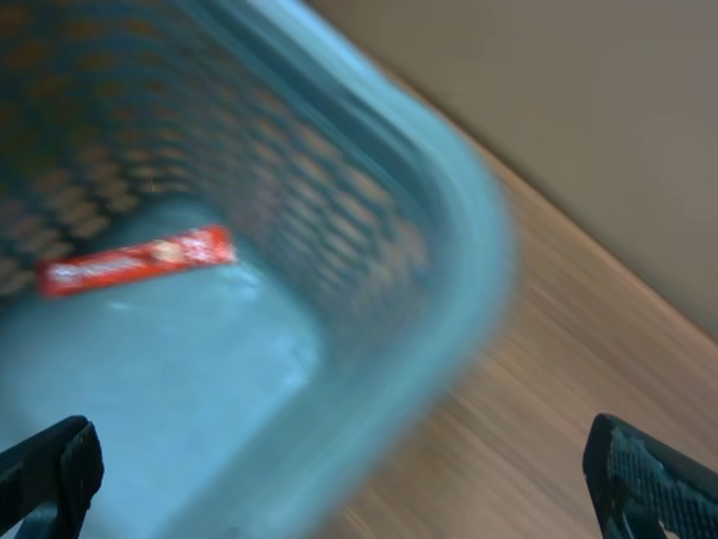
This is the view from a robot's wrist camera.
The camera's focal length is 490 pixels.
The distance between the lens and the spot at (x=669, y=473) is 7.2 centimeters.
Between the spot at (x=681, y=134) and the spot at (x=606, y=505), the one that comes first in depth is the spot at (x=606, y=505).
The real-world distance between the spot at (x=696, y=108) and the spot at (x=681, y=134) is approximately 2.5 centimeters.
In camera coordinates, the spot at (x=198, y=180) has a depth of 41.0 centimeters.
